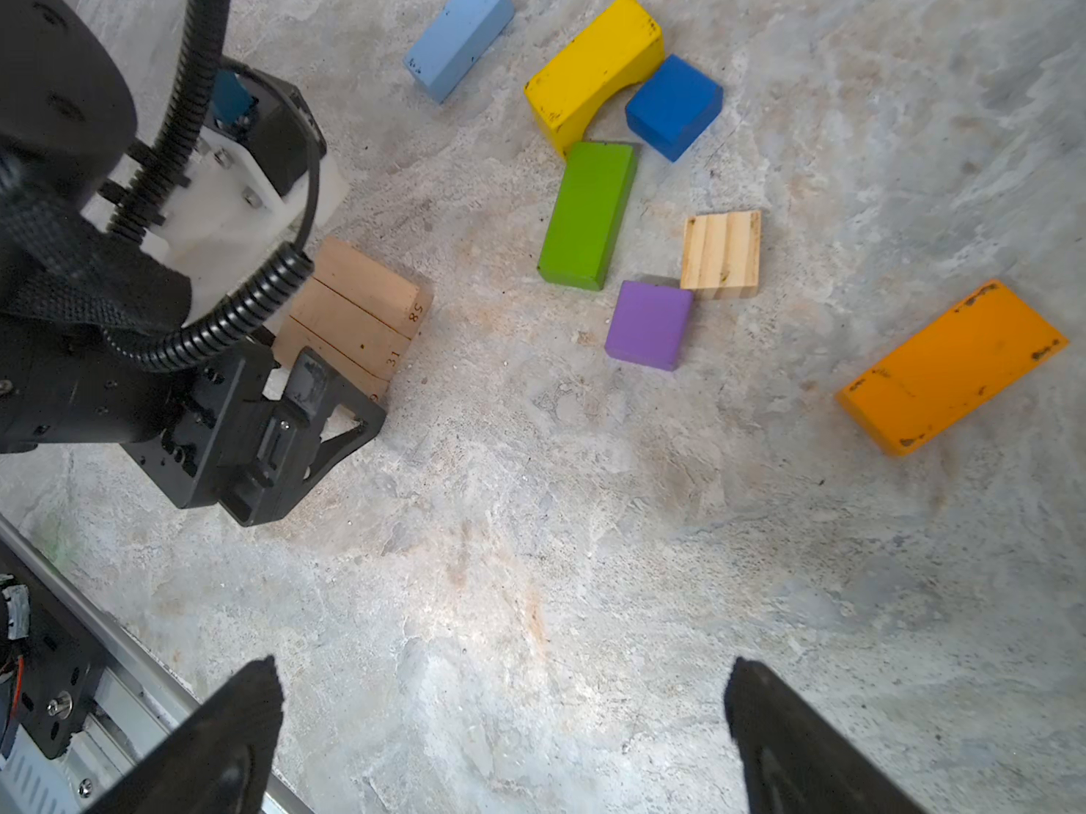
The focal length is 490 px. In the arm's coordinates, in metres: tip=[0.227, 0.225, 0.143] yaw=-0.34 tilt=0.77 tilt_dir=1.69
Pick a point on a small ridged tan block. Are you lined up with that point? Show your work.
Small ridged tan block: pixel (721, 253)
Going straight down, the gripper lands at: (614, 595)
Gap right in the picture: about 0.054 m
Gap up in the picture: about 0.129 m
Picture right, in the arm's axes = (cos(yaw), sin(yaw)) = (cos(-0.34), sin(-0.34)) = (0.943, -0.333)
Picture up, in the arm's axes = (-sin(yaw), cos(yaw)) = (0.333, 0.943)
Move = gap right * picture right + gap up * picture up = 0.054 * (0.943, -0.333) + 0.129 * (0.333, 0.943) = (0.094, 0.104) m
Goal = tip + move = (0.227, 0.225) + (0.094, 0.104) = (0.321, 0.329) m
Length of the move = sqrt(0.094^2 + 0.104^2) = 0.140 m
Lined up (within 0.02 m)? 0.140 >= 0.02, so no
